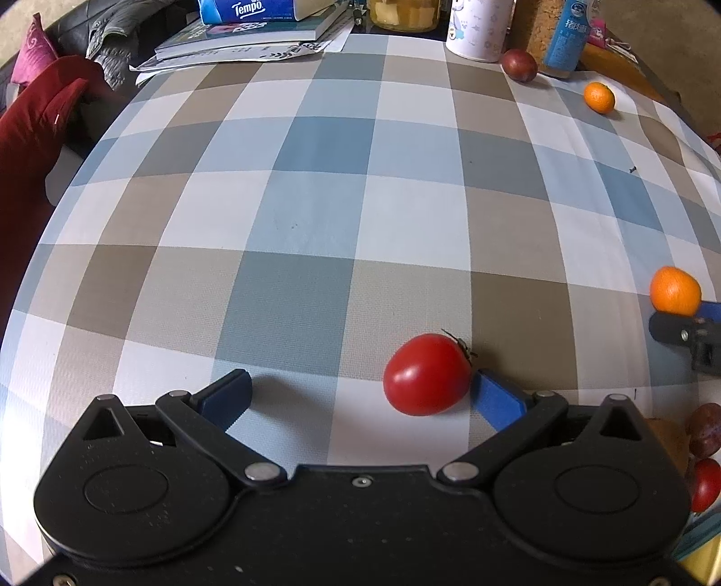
Is the spot at pixel x=328, y=151 or the spot at pixel x=112, y=111 the nearer one?
The spot at pixel x=328, y=151.
Work out how far the spot at pixel x=244, y=433 is from the camera's viewpoint.
Around 14.3 centimeters.
Compute the norm of the vector from the spot at pixel x=328, y=151 to the spot at pixel x=112, y=111.
Around 36.1 centimeters.
Which one is closer up, the spot at pixel x=258, y=522 or the spot at pixel x=279, y=326?
The spot at pixel x=258, y=522.
From where the camera is, is the spot at pixel x=316, y=120 the more distant one compared to the spot at pixel x=144, y=421? Yes or no?
Yes.
